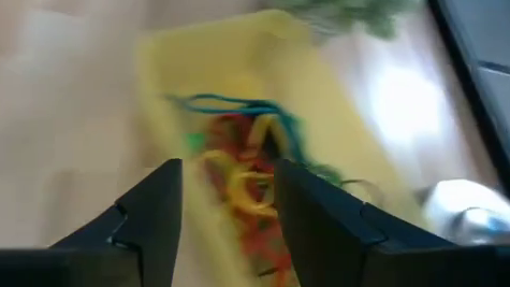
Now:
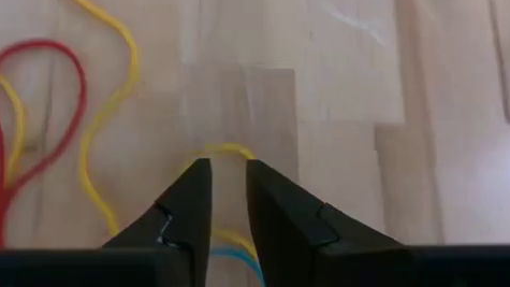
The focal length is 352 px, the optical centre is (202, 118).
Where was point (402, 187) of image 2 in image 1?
out of view
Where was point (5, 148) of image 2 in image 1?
out of view
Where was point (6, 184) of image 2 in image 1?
out of view
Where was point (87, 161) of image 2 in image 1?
out of view
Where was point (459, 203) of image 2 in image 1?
out of view
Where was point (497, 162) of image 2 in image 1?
out of view
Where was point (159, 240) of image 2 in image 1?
on the gripper
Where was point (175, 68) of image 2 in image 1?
out of view
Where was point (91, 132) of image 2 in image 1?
out of view
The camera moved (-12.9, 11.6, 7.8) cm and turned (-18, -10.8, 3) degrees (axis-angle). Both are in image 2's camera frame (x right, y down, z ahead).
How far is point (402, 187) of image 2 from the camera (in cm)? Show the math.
Match in image 1: out of view, so can't triangulate
Estimated depth ≈ 12.9 cm
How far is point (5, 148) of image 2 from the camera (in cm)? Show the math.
Match in image 1: out of view, so can't triangulate
Estimated depth ≈ 11.6 cm
